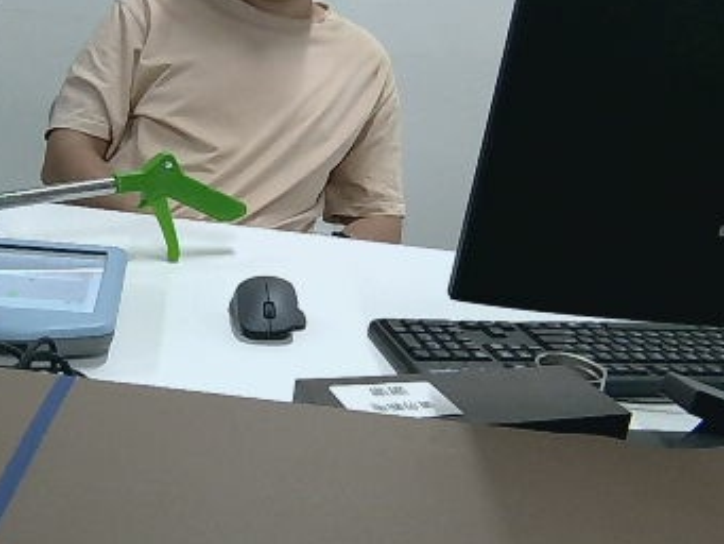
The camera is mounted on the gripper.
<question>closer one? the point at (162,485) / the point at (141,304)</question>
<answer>The point at (162,485)</answer>
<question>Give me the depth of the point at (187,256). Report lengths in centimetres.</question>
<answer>99.4 centimeters</answer>
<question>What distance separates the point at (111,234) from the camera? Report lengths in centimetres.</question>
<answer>101.8 centimeters</answer>
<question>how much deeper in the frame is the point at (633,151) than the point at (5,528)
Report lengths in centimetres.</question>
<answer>21.8 centimeters</answer>
